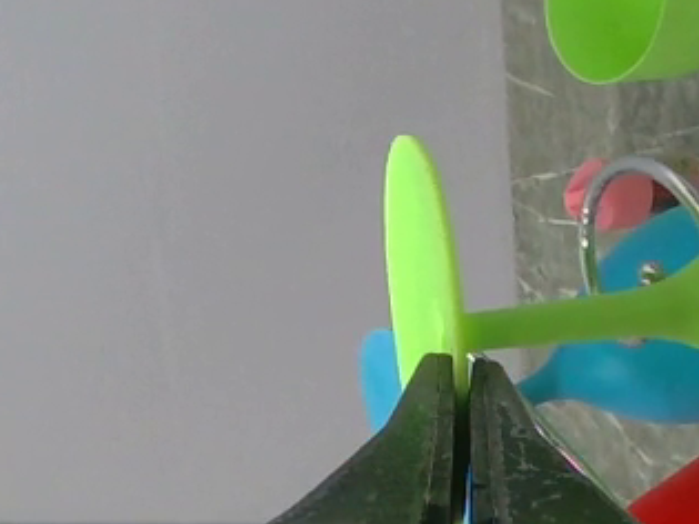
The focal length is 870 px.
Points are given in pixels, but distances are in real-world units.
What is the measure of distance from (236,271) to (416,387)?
0.540 metres

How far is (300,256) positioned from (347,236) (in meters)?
0.042

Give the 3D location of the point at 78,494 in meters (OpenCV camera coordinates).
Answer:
(-0.182, 0.158, 0.622)

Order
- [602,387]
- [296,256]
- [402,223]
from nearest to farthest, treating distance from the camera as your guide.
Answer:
[402,223] < [602,387] < [296,256]

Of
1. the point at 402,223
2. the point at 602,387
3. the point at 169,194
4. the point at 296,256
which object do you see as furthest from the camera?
the point at 296,256

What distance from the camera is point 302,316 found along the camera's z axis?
685mm

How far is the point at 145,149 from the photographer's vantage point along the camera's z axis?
619 mm

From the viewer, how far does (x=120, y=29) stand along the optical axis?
0.603m

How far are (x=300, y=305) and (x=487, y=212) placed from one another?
7.37 inches

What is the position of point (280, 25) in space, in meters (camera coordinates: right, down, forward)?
(-0.049, -0.174, 0.653)

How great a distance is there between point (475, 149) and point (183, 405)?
1.036 ft

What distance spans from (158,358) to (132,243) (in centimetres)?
8.4

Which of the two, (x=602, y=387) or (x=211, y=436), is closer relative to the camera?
(x=602, y=387)

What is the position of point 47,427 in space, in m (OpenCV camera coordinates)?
(-0.198, 0.110, 0.608)

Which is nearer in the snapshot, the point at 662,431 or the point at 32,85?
the point at 32,85

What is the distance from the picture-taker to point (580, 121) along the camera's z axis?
2.190 feet

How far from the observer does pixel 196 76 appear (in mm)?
629

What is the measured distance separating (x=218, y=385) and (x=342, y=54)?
0.267m

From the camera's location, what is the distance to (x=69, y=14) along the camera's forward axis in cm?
58.9

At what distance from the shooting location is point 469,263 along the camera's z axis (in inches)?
29.45

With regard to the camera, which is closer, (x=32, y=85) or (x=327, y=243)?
(x=32, y=85)

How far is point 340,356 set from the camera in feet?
2.302

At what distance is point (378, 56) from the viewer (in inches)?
27.18
